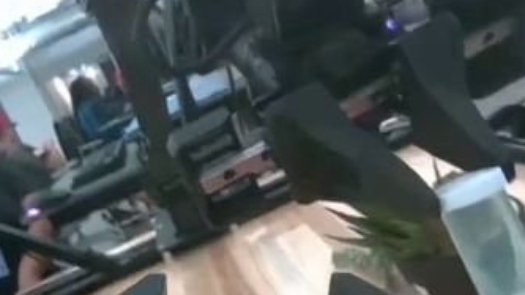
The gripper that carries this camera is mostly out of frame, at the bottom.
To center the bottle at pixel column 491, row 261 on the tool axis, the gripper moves 9.2cm right and 2.6cm down.
